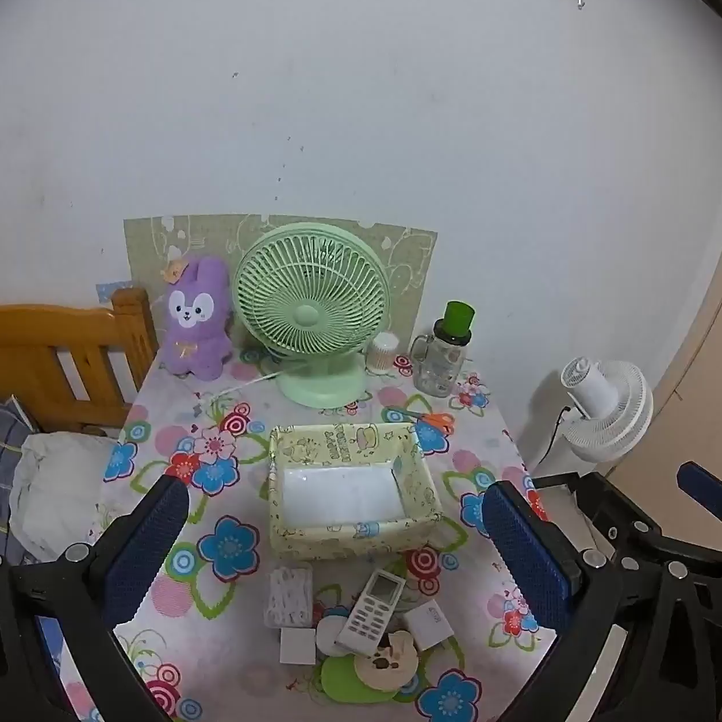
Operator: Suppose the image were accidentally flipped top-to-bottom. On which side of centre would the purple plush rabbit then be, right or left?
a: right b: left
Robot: b
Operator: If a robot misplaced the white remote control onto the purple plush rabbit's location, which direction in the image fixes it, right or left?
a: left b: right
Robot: b
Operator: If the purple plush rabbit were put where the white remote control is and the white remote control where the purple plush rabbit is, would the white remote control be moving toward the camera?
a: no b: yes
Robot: a
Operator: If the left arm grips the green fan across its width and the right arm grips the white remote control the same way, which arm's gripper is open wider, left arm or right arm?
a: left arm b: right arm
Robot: a
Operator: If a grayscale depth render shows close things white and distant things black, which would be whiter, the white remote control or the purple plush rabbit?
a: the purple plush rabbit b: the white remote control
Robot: b
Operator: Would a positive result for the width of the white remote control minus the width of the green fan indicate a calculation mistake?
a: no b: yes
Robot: b
